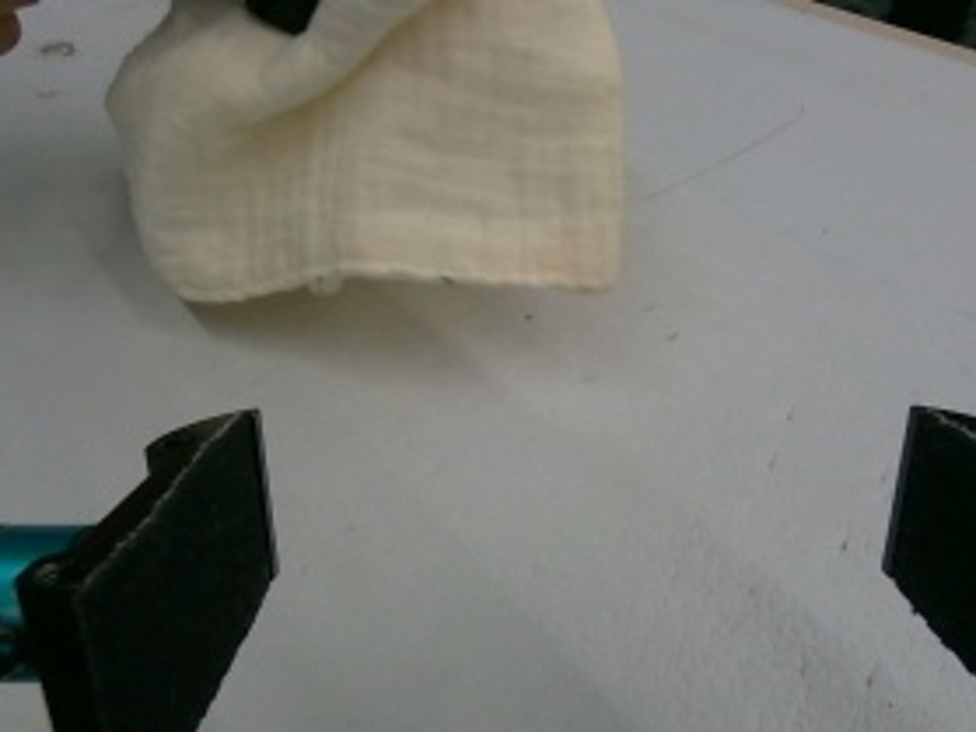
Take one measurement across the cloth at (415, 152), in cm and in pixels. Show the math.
Real size: about 13.9 cm
Endpoints: (127, 152), (620, 152)
Size in the image = 620 - 127 = 493 px
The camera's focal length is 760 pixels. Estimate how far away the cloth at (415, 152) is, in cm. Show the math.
Depth = focal length * real size / size in the image = 760 * 13.9 / 493 = 21.4 cm
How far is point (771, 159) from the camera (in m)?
0.304
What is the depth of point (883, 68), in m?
0.367
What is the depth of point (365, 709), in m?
0.150
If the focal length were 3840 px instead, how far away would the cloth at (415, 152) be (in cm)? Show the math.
Depth = focal length * real size / size in the image = 3840 * 13.9 / 493 = 108.3 cm
